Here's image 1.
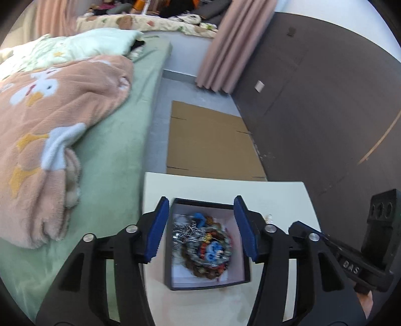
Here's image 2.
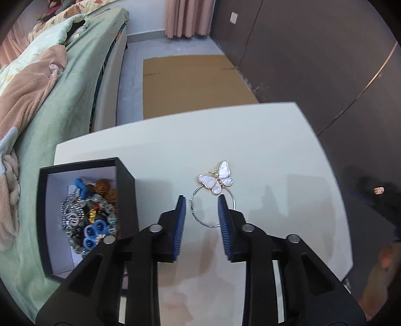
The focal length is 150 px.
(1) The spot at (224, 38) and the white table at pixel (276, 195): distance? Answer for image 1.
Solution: around 140.8 centimetres
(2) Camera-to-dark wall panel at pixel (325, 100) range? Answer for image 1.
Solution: around 60.1 centimetres
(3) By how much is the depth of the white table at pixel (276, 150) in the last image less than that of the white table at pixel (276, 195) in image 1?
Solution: 13.0 centimetres
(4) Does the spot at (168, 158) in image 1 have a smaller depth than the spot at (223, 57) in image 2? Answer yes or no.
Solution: yes
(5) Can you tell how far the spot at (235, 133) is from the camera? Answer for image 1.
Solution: around 125.3 centimetres
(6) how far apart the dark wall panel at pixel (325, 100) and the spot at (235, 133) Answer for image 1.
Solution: around 77.9 centimetres
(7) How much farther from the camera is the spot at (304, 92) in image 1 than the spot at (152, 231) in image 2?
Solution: 67.0 centimetres
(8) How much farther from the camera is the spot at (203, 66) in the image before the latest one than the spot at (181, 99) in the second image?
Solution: 49.6 centimetres
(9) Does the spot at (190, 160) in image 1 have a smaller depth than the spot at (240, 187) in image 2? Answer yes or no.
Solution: no
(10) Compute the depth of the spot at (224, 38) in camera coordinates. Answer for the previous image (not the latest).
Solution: around 106.7 centimetres
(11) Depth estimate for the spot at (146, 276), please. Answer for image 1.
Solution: around 15.9 centimetres
